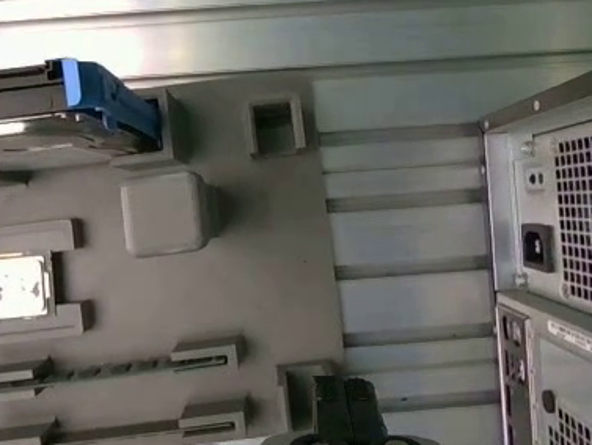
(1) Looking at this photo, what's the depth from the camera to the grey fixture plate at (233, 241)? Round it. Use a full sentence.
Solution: The grey fixture plate at (233, 241) lies at roughly 36 cm from the camera.
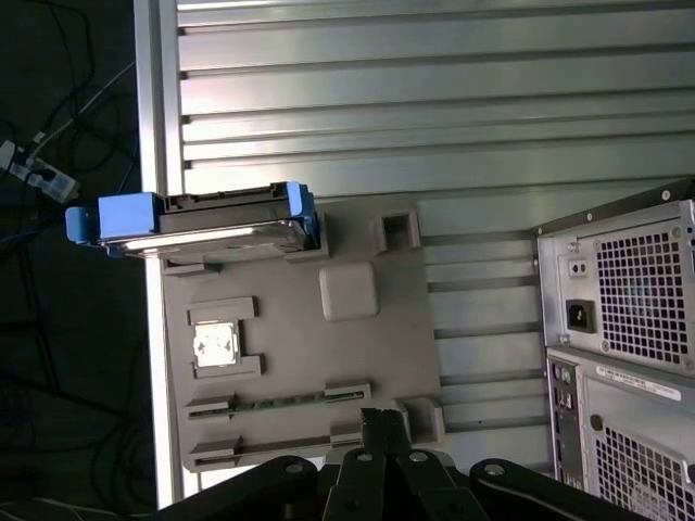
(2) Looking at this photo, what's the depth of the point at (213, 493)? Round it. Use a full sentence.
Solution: The point at (213, 493) lies at roughly 10 cm from the camera.
